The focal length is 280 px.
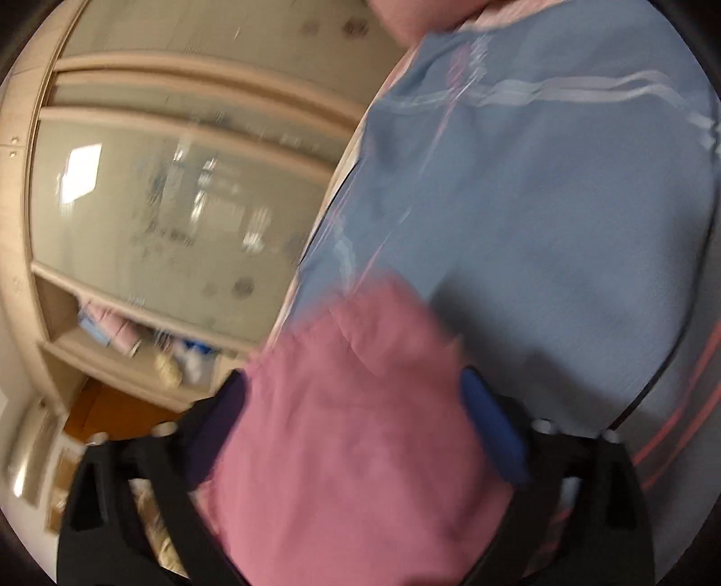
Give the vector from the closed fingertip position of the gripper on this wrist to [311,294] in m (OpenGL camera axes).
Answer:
(-0.098, 0.040, -0.467)

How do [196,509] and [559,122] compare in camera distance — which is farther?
[559,122]

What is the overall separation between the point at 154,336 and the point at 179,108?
103.8 cm

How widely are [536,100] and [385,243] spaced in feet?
0.75

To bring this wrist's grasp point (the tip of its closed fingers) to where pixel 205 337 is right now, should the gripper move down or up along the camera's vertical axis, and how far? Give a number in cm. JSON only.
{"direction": "down", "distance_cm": 14.0}

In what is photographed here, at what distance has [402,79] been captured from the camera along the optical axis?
1.331ft

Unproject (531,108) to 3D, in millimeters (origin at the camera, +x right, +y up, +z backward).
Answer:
(130, 138, -139)

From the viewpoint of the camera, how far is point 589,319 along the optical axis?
0.09 metres

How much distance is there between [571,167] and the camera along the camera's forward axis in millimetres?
108

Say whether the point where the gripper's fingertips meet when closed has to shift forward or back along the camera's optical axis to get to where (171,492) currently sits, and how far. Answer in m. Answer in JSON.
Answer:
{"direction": "back", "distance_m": 0.085}

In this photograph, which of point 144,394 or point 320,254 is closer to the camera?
point 320,254

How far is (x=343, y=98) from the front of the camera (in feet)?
2.33

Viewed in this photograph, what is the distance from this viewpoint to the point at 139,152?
63.4 cm

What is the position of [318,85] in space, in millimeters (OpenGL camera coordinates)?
(-117, 652, -676)

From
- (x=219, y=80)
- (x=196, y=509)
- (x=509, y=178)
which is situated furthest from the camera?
(x=219, y=80)

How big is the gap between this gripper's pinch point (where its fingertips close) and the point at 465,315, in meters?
0.09

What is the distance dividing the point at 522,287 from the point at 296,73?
2.930ft

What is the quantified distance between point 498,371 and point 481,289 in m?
0.06

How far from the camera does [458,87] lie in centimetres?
24.4

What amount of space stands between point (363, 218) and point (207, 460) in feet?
1.33

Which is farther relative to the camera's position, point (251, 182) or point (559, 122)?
point (251, 182)

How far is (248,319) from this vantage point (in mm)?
1051

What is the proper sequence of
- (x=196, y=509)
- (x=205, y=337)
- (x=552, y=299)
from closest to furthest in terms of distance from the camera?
(x=196, y=509)
(x=552, y=299)
(x=205, y=337)

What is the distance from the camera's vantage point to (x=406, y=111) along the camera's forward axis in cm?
39.4

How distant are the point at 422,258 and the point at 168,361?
1391 mm

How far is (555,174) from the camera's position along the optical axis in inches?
4.70

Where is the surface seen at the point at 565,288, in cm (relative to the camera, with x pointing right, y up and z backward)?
(10.1, 0.4, -10.7)
